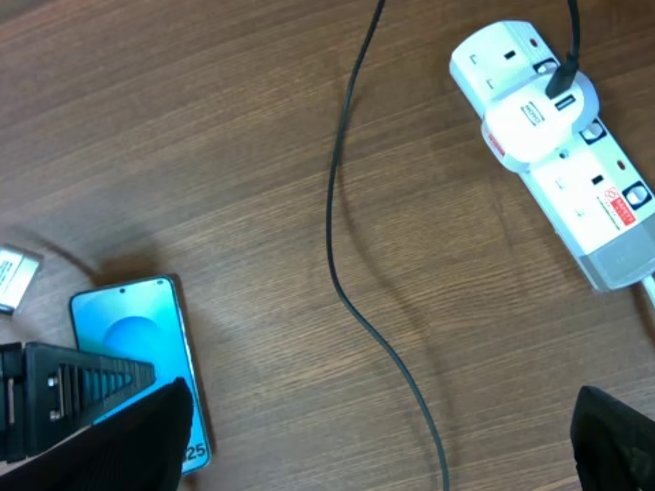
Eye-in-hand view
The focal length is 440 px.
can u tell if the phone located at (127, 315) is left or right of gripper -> left
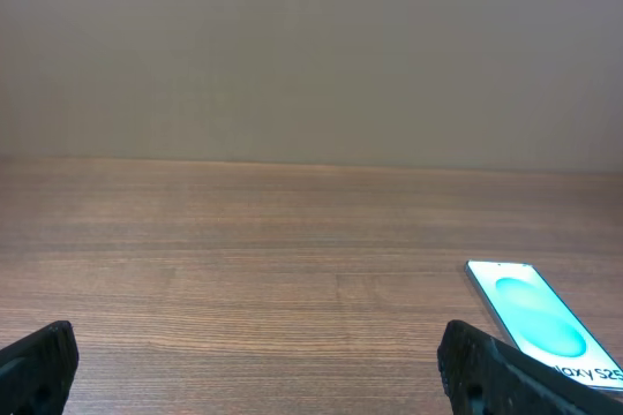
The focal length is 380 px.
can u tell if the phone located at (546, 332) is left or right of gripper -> right
